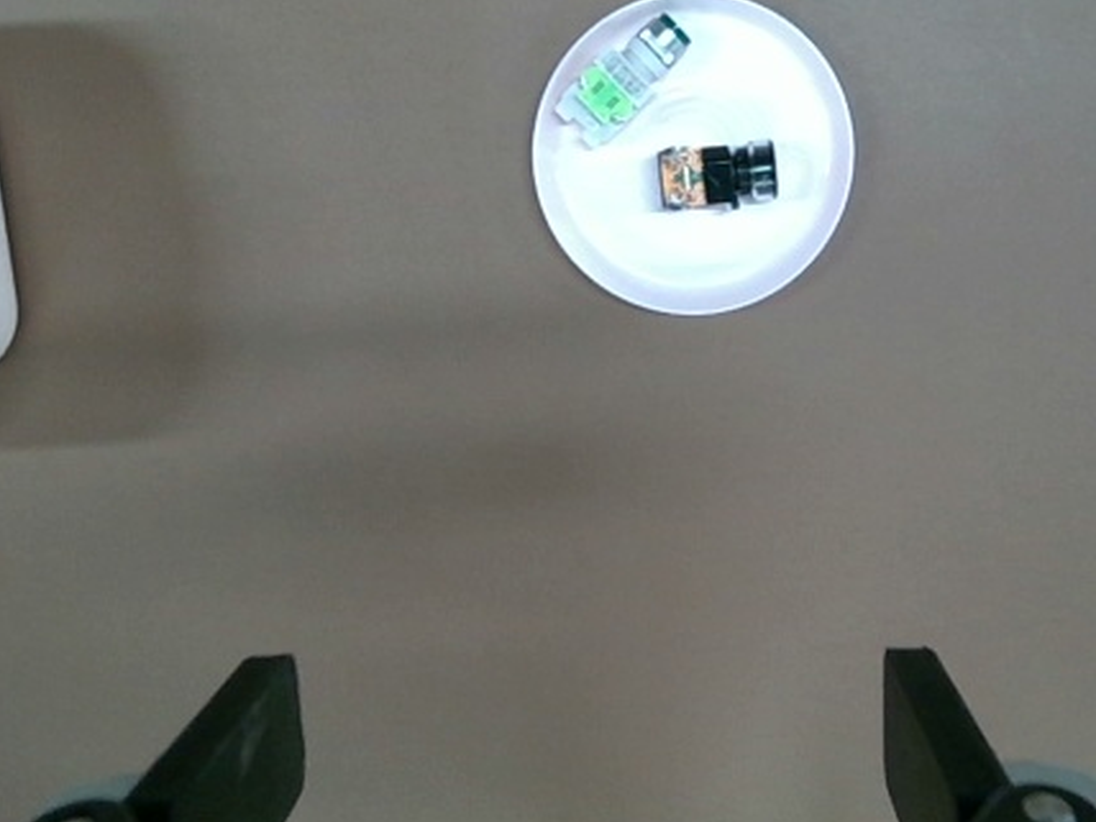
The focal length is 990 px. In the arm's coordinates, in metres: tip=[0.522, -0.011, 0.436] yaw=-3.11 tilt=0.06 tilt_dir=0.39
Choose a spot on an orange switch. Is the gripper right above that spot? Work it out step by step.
Orange switch: pixel (715, 175)
Where the gripper would land: (669, 311)
Gap right in the image ≈ 0.028 m
Gap up in the image ≈ 0.079 m
Image right, in the arm's axes = (cos(yaw), sin(yaw)) = (cos(-3.11), sin(-3.11)) = (-1.000, -0.032)
Image up, in the arm's axes = (-sin(yaw), cos(yaw)) = (0.032, -1.000)
Move = gap right × image right + gap up × image up = 0.028 × (-1.000, -0.032) + 0.079 × (0.032, -1.000) = (-0.025, -0.080) m
Target = tip + move = (0.522, -0.011) + (-0.025, -0.080) = (0.497, -0.091) m
Distance to move = √((-0.025)² + (-0.080)²) = 0.084 m
Lined up (within 0.02 m)? 0.084 ≥ 0.02, so no
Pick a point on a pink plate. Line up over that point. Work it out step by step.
Pink plate: pixel (603, 239)
Where the gripper would land: (669, 311)
Gap right in the image ≈ -0.040 m
Gap up in the image ≈ 0.042 m
Image right, in the arm's axes = (cos(yaw), sin(yaw)) = (cos(-3.11), sin(-3.11)) = (-1.000, -0.032)
Image up, in the arm's axes = (-sin(yaw), cos(yaw)) = (0.032, -1.000)
Move = gap right × image right + gap up × image up = -0.040 × (-1.000, -0.032) + 0.042 × (0.032, -1.000) = (0.041, -0.041) m
Target = tip + move = (0.522, -0.011) + (0.041, -0.041) = (0.563, -0.052) m
Distance to move = √(0.041² + (-0.041)²) = 0.058 m
Lined up to begin with (within 0.02 m)? 0.058 ≥ 0.02, so no
